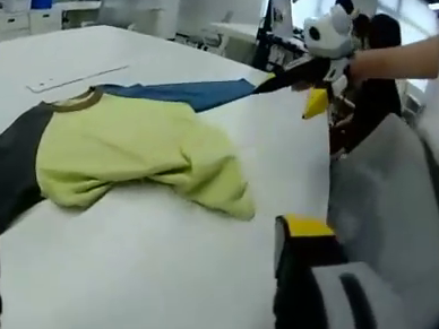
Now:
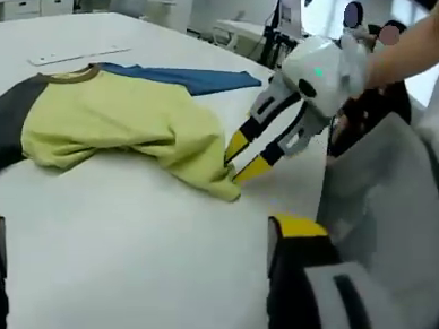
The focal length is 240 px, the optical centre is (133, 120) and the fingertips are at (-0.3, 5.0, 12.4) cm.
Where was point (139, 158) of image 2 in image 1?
[157, 188]
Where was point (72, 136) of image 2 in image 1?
[87, 171]
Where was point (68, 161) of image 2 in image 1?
[87, 198]
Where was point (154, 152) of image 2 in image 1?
[171, 180]
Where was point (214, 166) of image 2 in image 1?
[231, 187]
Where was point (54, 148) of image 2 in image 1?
[72, 186]
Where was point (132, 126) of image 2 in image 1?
[146, 154]
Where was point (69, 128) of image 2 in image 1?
[83, 162]
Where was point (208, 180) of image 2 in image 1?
[226, 200]
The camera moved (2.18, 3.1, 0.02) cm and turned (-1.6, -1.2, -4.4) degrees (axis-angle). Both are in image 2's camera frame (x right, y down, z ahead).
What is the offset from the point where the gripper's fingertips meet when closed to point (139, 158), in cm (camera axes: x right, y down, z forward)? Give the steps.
Same point in image 1: (157, 188)
Lens distortion: small
With the camera's turn undone = (157, 188) rotated by (1.6, 1.2, 4.4) degrees = (157, 183)
Parallax in y = 183 - 158 = 25 px
Pixels from centre = 183 - 120 = 63 px
Depth = (focal length × move down - pixels from centre × move ahead) / parallax = (240 × 3.1 - 63 × 0.02) / 25 = (744 - 1.26) / 25 = 742.74 / 25 = 29.7 cm
Right of the camera = (x - centre x) × depth / focal length = (139 - 133) × 29.7 / 240 = 0.7 cm
Down from the camera = (y - centre y) × depth / focal length = (158 - 120) × 29.7 / 240 = 4.7 cm
Offset = (right, down, depth) - fingertips = (0.7, 4.7, 29.7) - (-0.3, 5.0, 12.4) = (1.0, -0.3, 17.3) cm
Between the fingers? no
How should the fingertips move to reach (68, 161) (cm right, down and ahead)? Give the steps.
Same point in image 1: (87, 198)
Lens distortion: too large to triangulate
Estimated depth ≈ 25.9 cm
Right of the camera ≈ -7.3 cm
Down from the camera ≈ 4.5 cm
Offset = (right, down, depth) - fingertips = (-7.3, 4.5, 25.9) - (-0.3, 5.0, 12.4) = (-7.0, -0.5, 13.5) cm
Between the fingers? no
